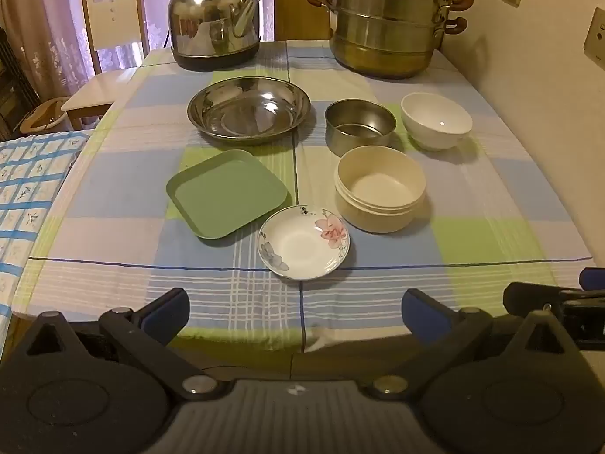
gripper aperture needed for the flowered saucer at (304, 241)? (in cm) I'd put it at 10.2 centimetres.
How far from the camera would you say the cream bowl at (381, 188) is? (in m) Around 0.441 metres.
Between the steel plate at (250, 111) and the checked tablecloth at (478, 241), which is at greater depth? Looks like the steel plate.
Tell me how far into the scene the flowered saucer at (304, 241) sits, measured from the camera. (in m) Approximately 0.379 metres.
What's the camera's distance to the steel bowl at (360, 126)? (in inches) Looks like 20.8 inches.
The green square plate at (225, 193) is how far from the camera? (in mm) Looks like 434 millimetres.
